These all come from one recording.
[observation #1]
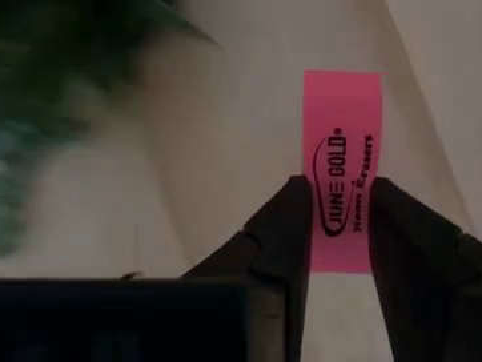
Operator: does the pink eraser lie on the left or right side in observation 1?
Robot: right
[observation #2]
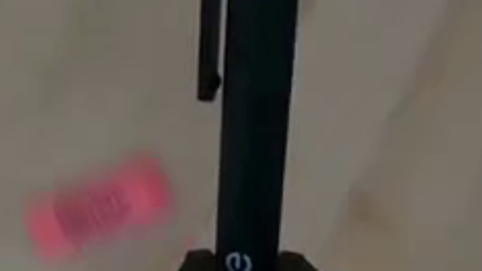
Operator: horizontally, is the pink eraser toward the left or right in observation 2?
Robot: left
